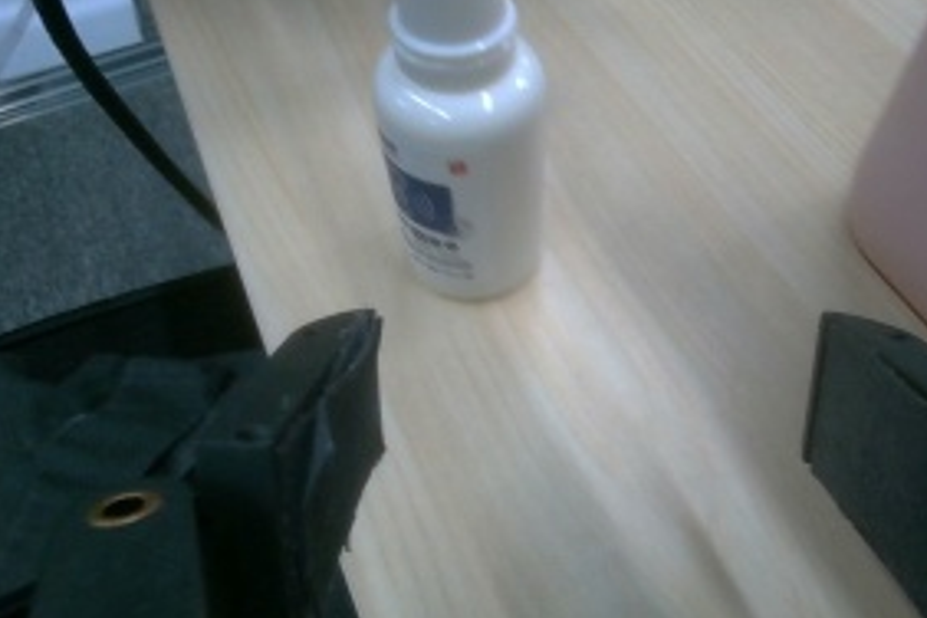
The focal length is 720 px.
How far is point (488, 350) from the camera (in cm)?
15.4
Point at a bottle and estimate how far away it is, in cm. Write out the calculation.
Position in the image: (465, 146)
Edges: (376, 108), (540, 108)
Size in the image = 540 - 376 = 164 px
Actual size ≈ 2.8 cm
Distance from the camera = focal length × actual size / size in the image = 720 × 2.8 / 164 = 12.3 cm
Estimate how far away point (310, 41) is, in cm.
20.8
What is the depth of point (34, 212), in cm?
115.8
